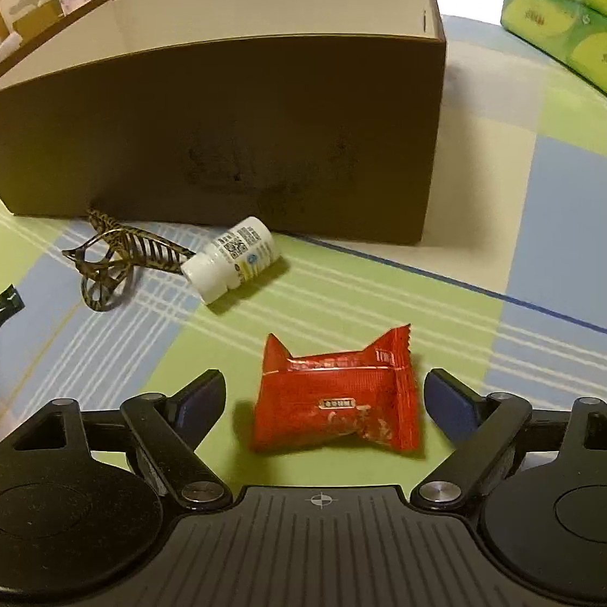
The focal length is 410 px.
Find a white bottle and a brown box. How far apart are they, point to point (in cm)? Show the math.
White bottle: pixel (235, 260), depth ≈ 19.0 cm
Brown box: pixel (224, 141), depth ≈ 17.6 cm
Gap across the image ≈ 5.5 cm
Depth gap = 19.0 − 17.6 = 1.4 cm
Distance = √(gap across the image² + depth gap²) = √(5.5² + 1.4²) = 5.7 cm
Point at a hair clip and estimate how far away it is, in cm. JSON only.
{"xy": [120, 256], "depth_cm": 21.9}
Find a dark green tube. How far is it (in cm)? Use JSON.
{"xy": [0, 309], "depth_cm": 20.2}
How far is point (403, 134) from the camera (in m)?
0.155
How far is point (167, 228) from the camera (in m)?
0.235
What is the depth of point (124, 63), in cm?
14.5
